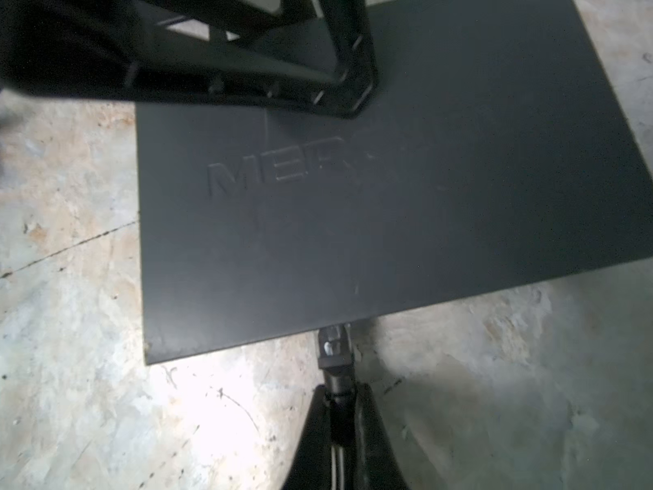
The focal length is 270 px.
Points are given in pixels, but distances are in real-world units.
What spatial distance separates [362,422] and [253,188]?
76 mm

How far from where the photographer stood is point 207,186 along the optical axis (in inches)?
3.95

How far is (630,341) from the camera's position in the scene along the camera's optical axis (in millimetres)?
90

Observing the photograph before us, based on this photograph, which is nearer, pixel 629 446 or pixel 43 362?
pixel 629 446

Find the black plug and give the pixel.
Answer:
(333,345)

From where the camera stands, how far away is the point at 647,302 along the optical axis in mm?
92

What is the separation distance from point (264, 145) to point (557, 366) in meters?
0.126

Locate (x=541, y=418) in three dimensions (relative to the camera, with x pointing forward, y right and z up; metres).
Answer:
(0.090, 0.073, -0.055)

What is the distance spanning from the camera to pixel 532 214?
84 millimetres

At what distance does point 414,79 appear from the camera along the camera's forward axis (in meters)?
0.097

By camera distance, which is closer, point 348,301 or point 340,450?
point 340,450

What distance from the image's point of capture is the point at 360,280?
0.088 metres

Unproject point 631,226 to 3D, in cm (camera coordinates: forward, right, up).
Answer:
(7.9, 9.4, 0.5)

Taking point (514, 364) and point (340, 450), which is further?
point (514, 364)

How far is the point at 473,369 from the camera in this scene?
0.095m

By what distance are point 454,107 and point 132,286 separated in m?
0.141

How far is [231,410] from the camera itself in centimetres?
10.4

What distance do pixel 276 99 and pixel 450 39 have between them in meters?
0.073
